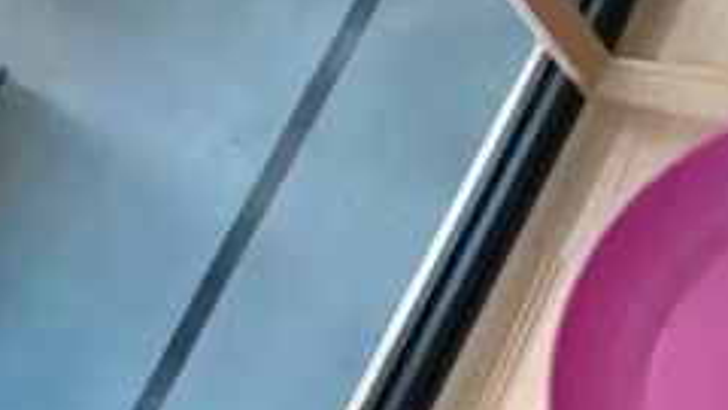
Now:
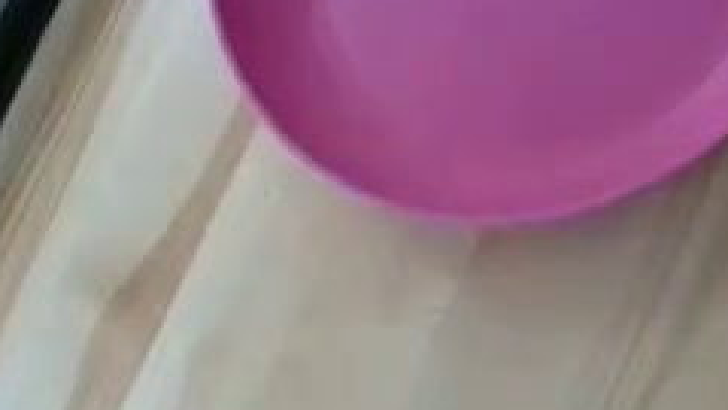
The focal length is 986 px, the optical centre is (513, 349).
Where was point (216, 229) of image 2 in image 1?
out of view
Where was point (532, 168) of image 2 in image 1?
out of view
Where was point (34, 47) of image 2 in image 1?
out of view
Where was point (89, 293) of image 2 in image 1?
out of view
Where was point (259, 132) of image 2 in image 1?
out of view
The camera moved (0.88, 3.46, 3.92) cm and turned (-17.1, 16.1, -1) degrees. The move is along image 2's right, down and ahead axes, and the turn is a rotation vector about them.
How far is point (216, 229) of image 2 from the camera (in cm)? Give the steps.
Same point in image 1: out of view, so can't triangulate
Depth by eye ≈ 32.6 cm
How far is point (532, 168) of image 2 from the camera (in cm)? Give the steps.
Same point in image 1: out of view, so can't triangulate
Depth by eye ≈ 28.9 cm
